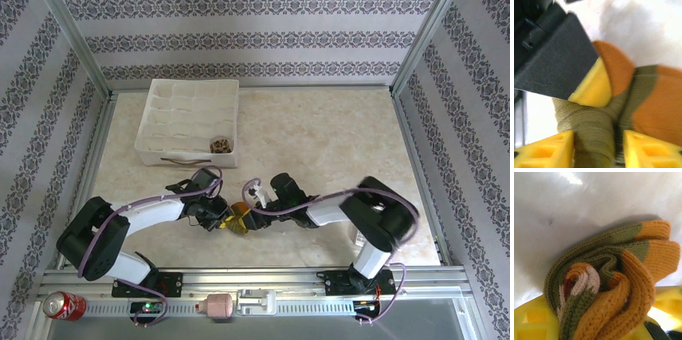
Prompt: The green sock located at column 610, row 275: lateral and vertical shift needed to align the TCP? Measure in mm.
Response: 16 millimetres to the right; 26 millimetres up

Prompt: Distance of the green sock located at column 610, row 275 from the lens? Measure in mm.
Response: 75 millimetres

